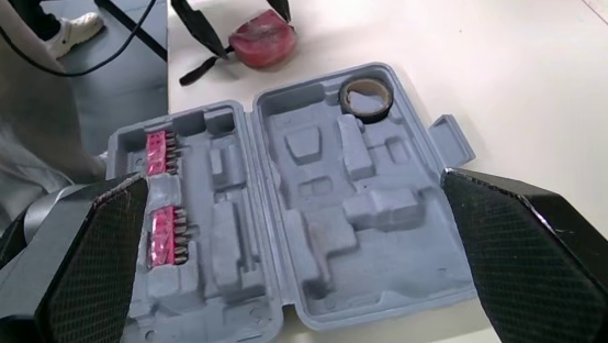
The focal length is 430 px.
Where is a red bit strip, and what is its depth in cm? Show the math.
Location: (167, 240)
Edges: (150, 236), (184, 236)
Size in pixels = 184 − 150 = 34 px
Physical size ≈ 2.4 cm
Depth = focal length × physical size / size in pixels = 430 × 2.4 / 34 = 30.4 cm
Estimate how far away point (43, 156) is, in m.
0.799
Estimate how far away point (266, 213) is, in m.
0.300
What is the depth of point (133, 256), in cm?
8.9
